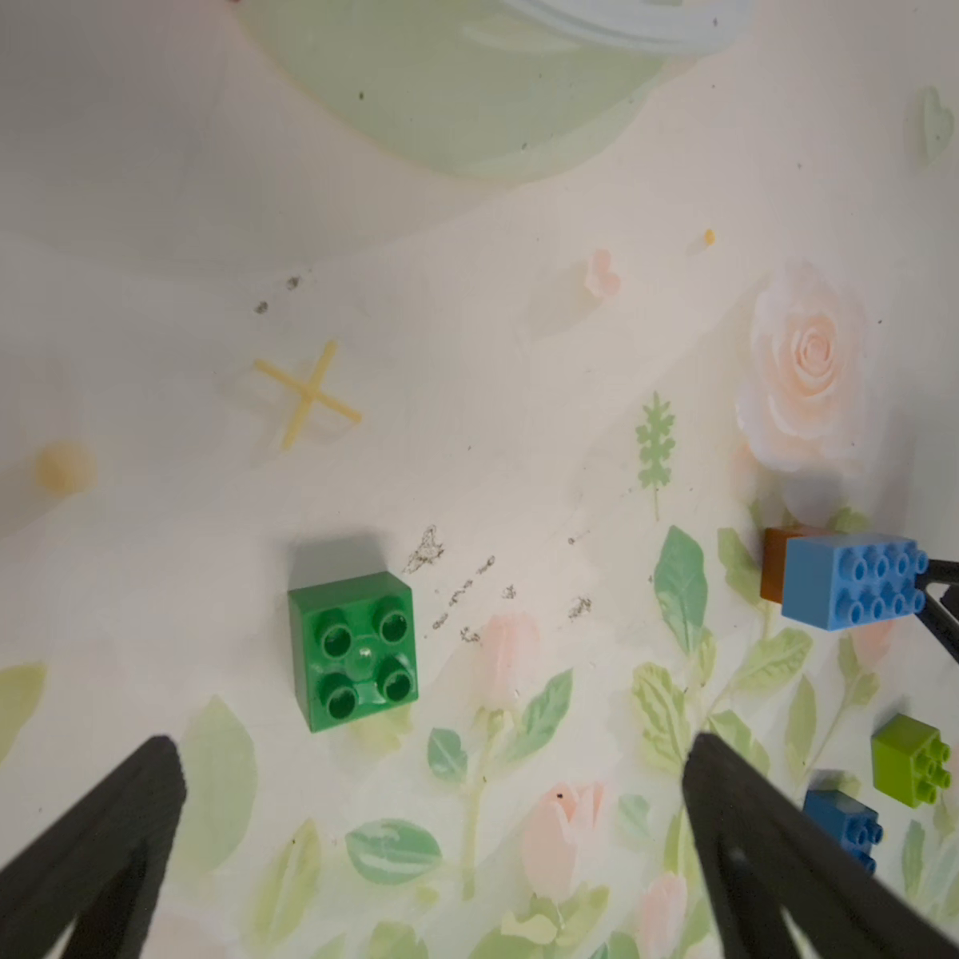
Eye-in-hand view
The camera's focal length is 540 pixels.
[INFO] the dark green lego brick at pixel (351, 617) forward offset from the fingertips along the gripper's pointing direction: 0.050 m
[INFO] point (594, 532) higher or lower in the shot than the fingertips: higher
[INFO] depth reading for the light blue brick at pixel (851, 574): 0.210 m
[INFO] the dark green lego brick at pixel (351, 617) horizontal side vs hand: left
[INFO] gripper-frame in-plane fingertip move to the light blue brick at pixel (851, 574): right: 0.162 m / down: 0.043 m
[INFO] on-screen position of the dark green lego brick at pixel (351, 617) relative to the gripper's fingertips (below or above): above
